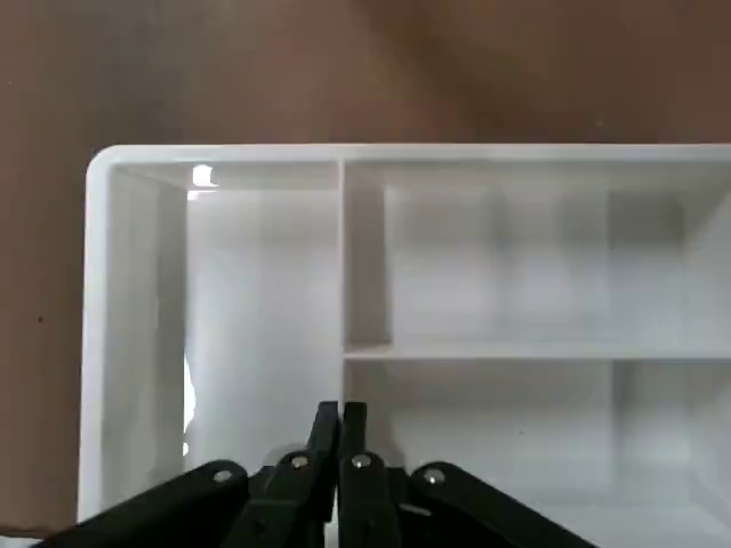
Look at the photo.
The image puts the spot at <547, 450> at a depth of 18.1 centimeters.
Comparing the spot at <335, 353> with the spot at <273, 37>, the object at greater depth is the spot at <273, 37>.
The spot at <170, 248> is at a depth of 18.6 centimeters.
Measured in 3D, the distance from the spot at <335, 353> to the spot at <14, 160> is 30.1 centimeters.
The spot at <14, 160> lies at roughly 31.7 centimeters from the camera.
